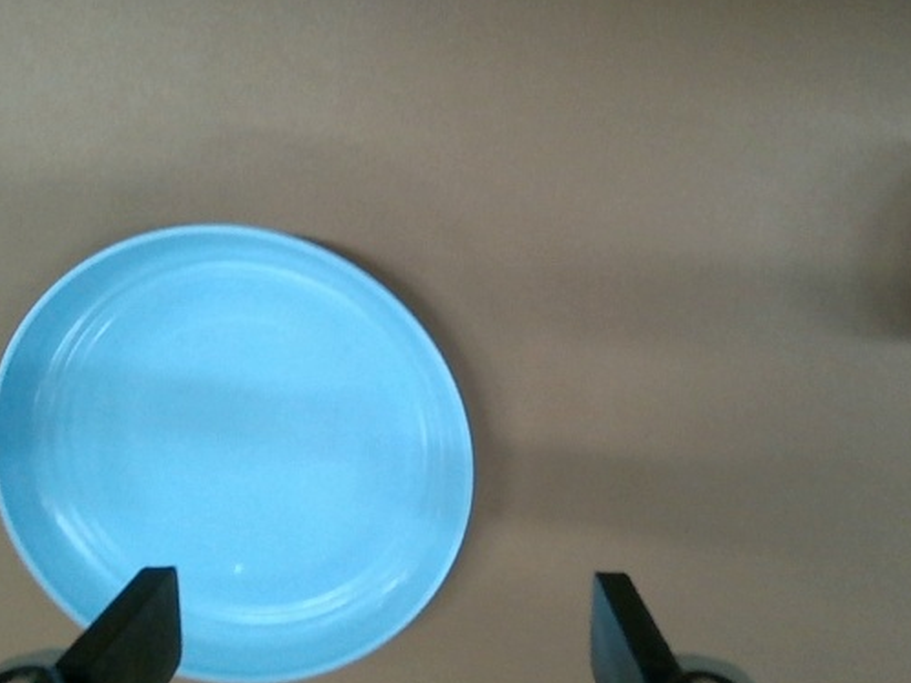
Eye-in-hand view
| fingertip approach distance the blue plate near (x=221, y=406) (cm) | 14.0 |
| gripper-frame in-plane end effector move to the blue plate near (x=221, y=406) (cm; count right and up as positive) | (-8.1, 1.2) |
